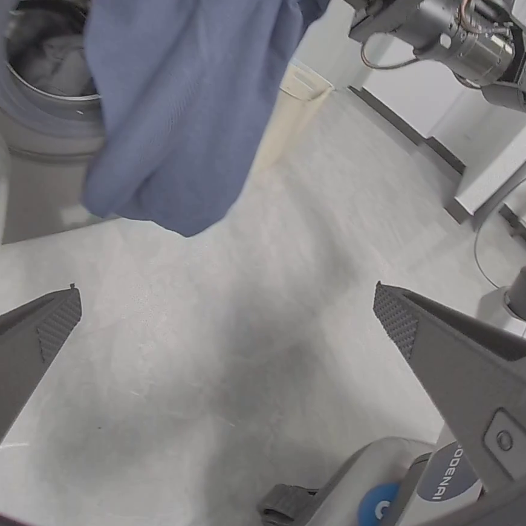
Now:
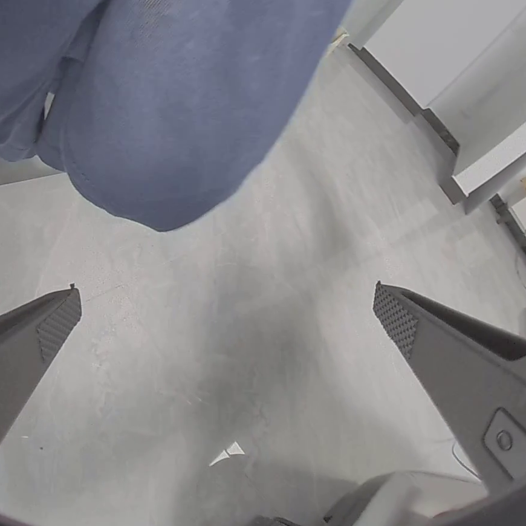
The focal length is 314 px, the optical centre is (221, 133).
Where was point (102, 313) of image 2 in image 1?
[144, 324]
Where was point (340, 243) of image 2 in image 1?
[341, 267]
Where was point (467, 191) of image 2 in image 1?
[471, 210]
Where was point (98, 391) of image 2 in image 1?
[143, 382]
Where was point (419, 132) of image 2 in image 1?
[424, 160]
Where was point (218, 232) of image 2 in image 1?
[232, 261]
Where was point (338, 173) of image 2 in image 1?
[338, 207]
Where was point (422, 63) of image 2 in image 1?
[418, 94]
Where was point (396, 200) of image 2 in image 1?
[397, 226]
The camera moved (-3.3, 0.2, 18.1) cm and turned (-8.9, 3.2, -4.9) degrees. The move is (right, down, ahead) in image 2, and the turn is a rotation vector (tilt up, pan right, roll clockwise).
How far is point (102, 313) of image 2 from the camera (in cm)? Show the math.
Same point in image 1: (144, 324)
Lens distortion: too large to triangulate
Depth by eye ≈ 42.3 cm
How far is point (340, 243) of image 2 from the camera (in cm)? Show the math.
Same point in image 1: (341, 267)
Lens distortion: too large to triangulate
Depth by eye ≈ 80.9 cm
